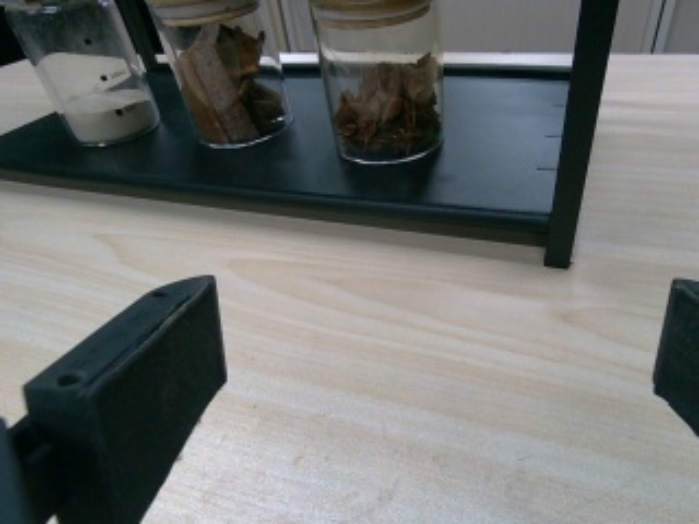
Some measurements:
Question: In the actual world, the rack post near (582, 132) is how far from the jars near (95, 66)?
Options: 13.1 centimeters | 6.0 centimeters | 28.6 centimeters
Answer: 28.6 centimeters

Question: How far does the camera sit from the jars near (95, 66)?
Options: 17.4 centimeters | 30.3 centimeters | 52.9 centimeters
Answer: 30.3 centimeters

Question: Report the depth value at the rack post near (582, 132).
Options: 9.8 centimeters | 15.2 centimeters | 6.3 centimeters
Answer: 15.2 centimeters

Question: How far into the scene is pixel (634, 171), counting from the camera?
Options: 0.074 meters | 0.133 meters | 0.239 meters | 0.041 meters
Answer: 0.239 meters

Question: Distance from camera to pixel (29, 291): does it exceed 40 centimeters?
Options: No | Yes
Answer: No

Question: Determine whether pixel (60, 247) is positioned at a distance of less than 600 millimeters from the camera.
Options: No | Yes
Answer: Yes

